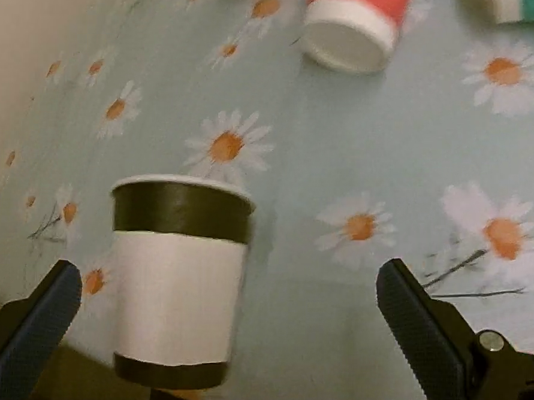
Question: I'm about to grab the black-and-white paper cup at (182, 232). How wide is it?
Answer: Approximately 5.6cm

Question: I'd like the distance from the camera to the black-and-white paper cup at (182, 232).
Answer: Approximately 14.8cm

